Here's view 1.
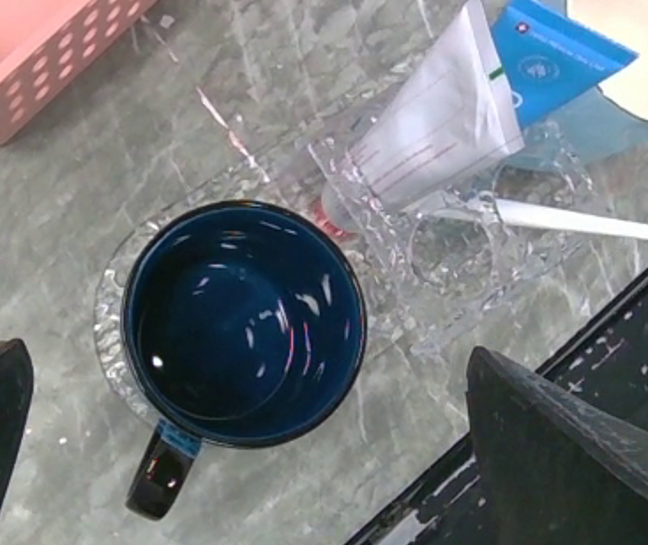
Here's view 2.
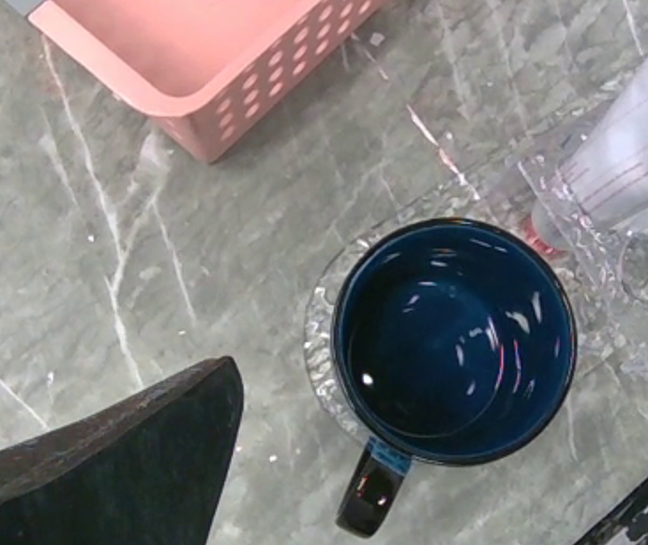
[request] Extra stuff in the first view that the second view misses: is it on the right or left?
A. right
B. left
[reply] A
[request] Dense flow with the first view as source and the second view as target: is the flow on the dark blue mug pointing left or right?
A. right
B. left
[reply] A
